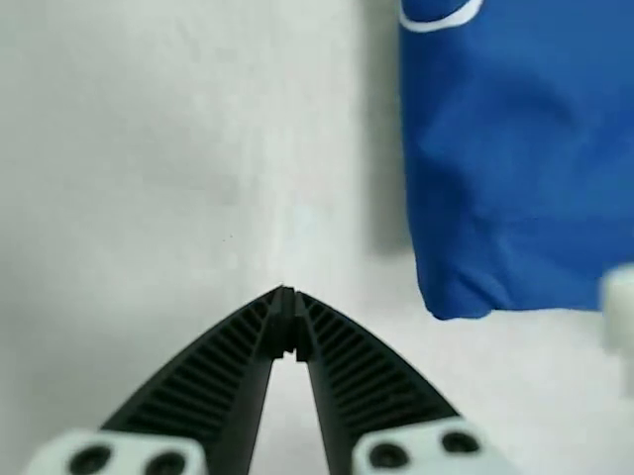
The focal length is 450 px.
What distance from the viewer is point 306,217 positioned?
16.0cm

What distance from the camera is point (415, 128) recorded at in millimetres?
131

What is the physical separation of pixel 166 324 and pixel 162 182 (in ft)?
0.179

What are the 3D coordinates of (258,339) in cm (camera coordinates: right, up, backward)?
(-1.4, -2.3, -10.3)

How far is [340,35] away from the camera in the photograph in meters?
0.145

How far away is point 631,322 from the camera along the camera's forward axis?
0.513ft

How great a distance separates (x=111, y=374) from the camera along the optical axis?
0.588 feet

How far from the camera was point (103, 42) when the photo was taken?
15.0 centimetres

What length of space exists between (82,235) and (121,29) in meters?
0.074

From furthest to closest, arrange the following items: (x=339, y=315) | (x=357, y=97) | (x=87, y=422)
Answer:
(x=87, y=422) > (x=357, y=97) > (x=339, y=315)

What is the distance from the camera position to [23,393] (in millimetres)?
184

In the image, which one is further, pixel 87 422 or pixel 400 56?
pixel 87 422

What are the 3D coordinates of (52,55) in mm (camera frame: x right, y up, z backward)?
(-90, 62, -152)

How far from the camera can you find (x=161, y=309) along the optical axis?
171mm

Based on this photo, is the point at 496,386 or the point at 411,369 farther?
the point at 496,386

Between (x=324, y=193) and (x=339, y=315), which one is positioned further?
(x=324, y=193)

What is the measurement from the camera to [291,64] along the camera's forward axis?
0.485ft

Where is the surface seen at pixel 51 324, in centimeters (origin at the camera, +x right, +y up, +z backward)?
(-10.4, -3.4, -17.6)

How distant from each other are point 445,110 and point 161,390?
100mm

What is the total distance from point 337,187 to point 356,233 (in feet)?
0.058

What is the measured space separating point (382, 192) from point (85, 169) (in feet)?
0.348

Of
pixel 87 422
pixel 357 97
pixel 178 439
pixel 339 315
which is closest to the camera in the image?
pixel 178 439
